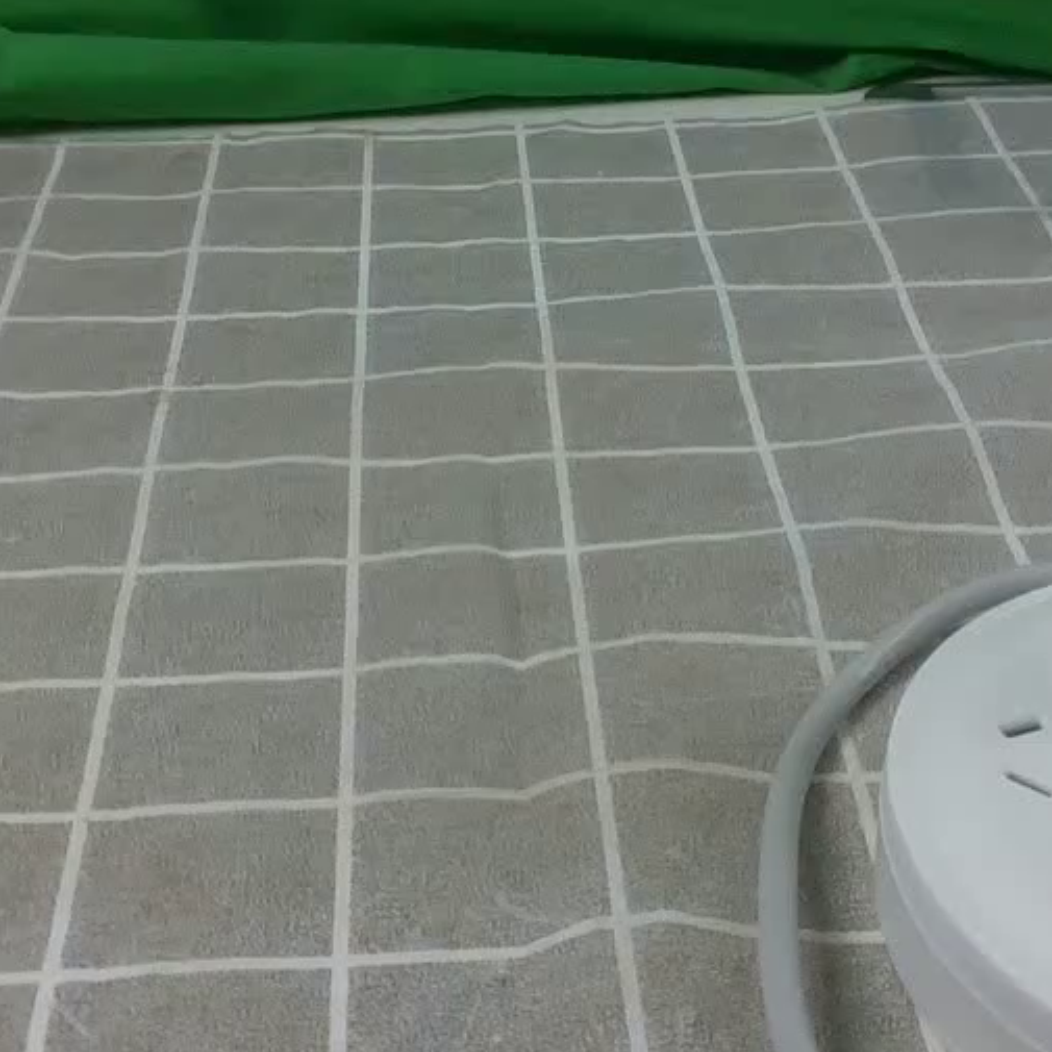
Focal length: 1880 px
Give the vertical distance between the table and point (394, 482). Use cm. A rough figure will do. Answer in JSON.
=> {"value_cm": 0}
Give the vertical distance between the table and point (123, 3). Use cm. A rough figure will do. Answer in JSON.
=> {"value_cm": 3}
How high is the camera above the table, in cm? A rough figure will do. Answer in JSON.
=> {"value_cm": 23}
